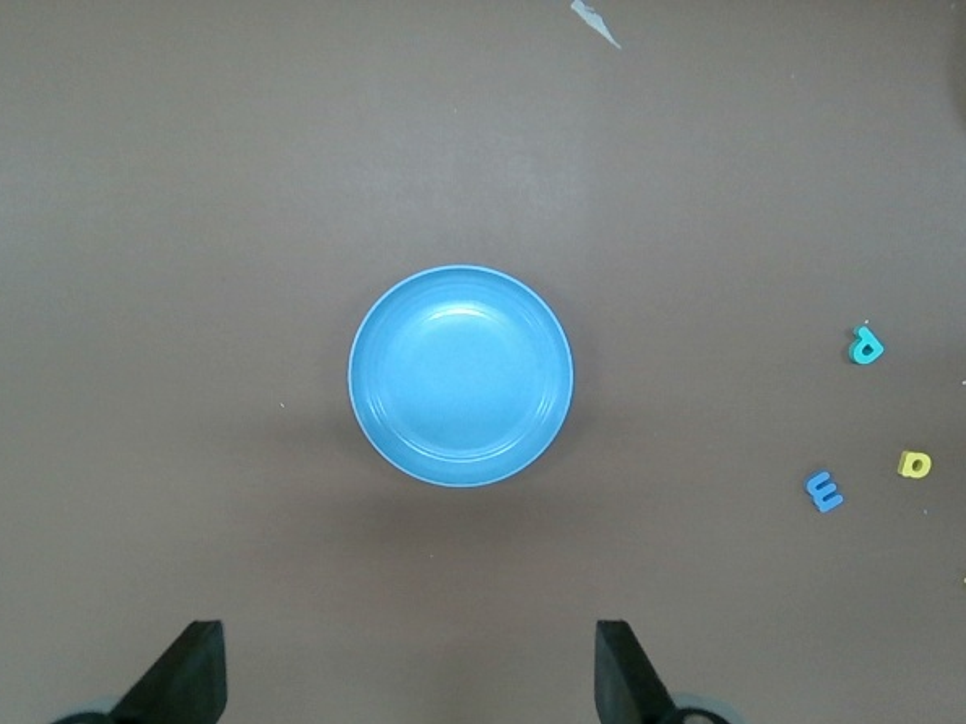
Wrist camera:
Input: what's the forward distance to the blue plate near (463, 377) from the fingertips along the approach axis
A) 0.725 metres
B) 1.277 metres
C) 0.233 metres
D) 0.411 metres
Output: D)
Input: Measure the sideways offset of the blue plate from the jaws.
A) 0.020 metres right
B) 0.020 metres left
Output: A)
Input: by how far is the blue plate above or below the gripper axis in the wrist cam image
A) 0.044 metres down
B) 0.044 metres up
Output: B)
